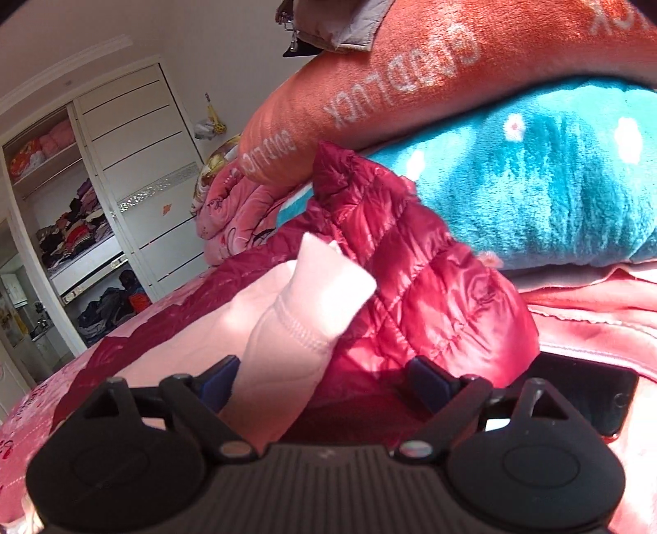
Out of pixel [92, 380] and pixel [258, 98], the one further from the camera is pixel [258, 98].
From where the picture was taken, pixel [357, 413] is about one hundred forty-eight millimetres away.
The distance from the camera to pixel [146, 205] is two thousand nine millimetres.
When pixel [566, 357] and pixel [244, 226] are compared by camera distance, the farther is pixel [244, 226].
Straight-line distance, pixel [473, 232] to pixel [146, 205]: two thousand four hundred nine millimetres.
From the look of it, pixel [473, 232] is two hundred twenty-nine millimetres from the camera.
The Euclidean distance from pixel [244, 226] to pixel [258, 98] measures eight hundred twelve millimetres.
